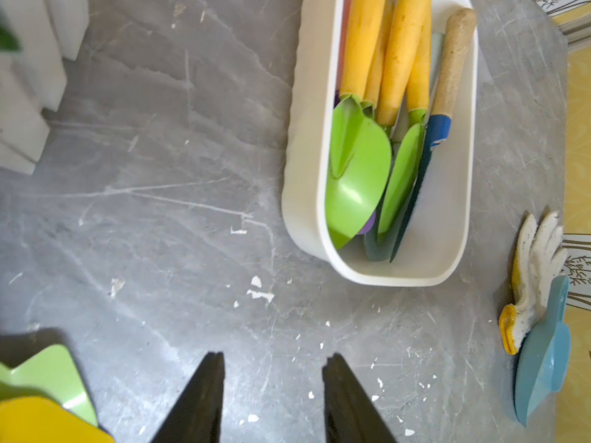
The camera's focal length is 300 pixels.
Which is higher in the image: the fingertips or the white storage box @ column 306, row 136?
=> The white storage box @ column 306, row 136
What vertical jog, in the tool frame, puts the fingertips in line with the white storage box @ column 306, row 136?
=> Up: 3.5 cm
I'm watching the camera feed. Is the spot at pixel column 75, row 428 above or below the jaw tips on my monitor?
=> Below
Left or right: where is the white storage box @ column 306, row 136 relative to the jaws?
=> Right
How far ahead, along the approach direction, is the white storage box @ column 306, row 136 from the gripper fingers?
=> Roughly 13.3 cm
